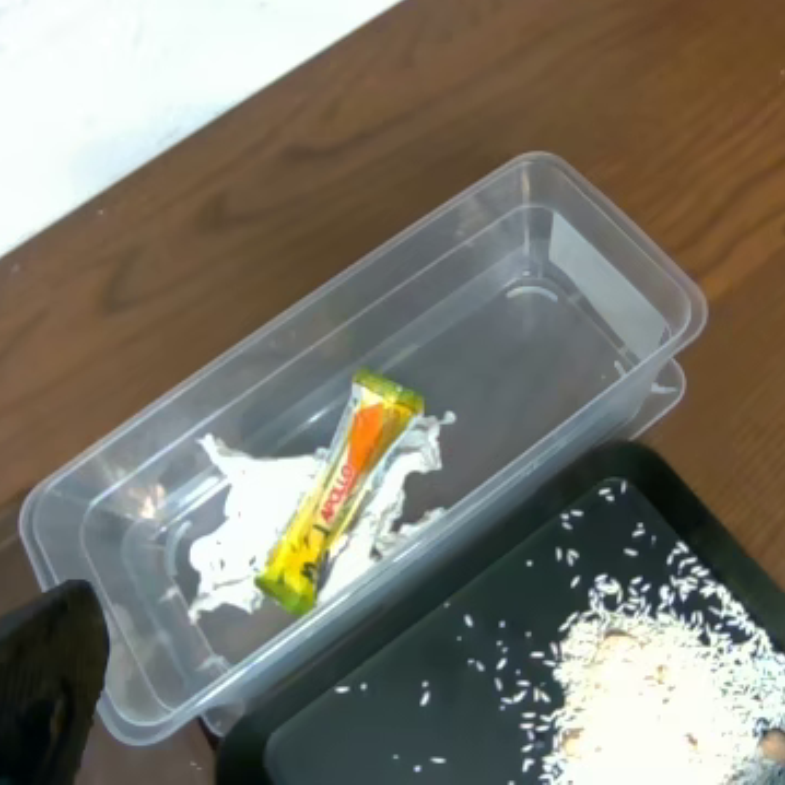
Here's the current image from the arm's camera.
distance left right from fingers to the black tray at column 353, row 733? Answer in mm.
left by 50
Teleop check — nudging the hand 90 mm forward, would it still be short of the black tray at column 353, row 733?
Yes.
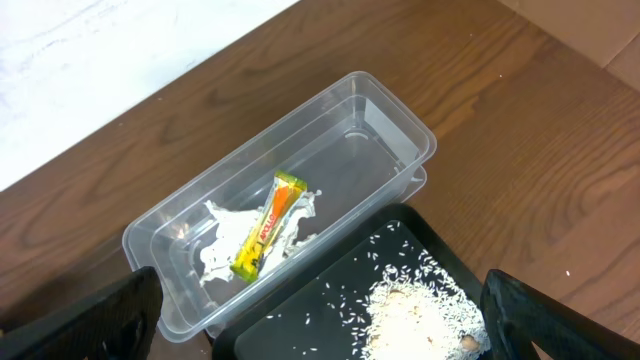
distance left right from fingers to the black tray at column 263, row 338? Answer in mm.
left by 63
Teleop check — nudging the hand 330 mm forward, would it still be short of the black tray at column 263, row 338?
No.
